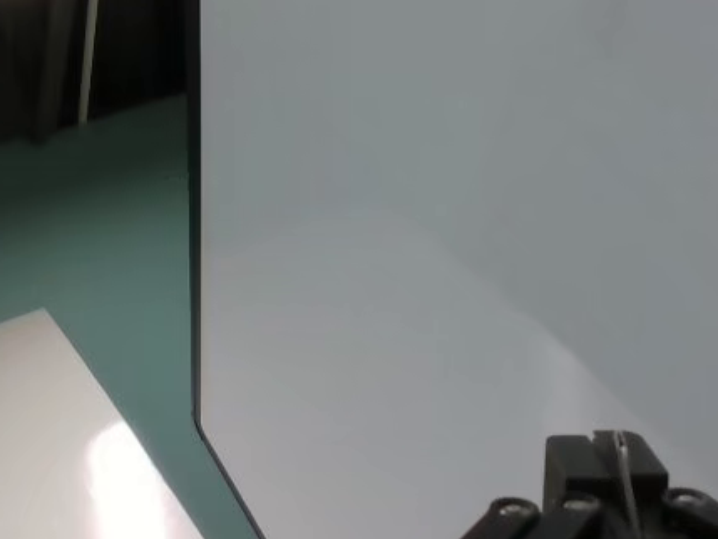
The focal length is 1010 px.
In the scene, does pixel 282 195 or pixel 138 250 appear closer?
pixel 282 195

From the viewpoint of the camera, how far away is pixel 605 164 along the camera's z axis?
33.4 cm

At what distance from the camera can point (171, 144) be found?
79.75 inches

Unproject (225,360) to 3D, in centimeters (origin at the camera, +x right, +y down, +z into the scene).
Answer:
(-10.1, 6.9, 76.1)

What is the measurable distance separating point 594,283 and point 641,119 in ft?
0.217

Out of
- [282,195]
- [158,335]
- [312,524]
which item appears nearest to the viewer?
[282,195]

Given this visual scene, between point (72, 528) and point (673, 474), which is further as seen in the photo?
point (72, 528)

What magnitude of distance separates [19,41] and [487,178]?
1849 millimetres

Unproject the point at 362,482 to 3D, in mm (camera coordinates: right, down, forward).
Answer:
(2, 126, 594)

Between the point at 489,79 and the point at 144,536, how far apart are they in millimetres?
1027

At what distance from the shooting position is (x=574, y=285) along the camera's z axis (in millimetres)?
366

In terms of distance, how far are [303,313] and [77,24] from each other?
1.494 m

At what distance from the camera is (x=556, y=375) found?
394mm

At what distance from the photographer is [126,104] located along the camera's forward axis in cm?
211.4

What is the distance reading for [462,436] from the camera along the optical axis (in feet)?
1.550

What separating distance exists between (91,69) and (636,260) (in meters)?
1.850

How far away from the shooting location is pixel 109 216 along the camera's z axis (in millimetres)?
1848

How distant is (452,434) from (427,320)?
5.8 centimetres

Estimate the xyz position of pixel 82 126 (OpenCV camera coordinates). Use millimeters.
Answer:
(-555, -287, 2042)

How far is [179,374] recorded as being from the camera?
1.579 meters

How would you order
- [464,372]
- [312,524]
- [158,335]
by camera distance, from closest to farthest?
[464,372] < [312,524] < [158,335]

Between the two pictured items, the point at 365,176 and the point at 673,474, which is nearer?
the point at 673,474

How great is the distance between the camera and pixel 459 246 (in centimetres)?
42.4
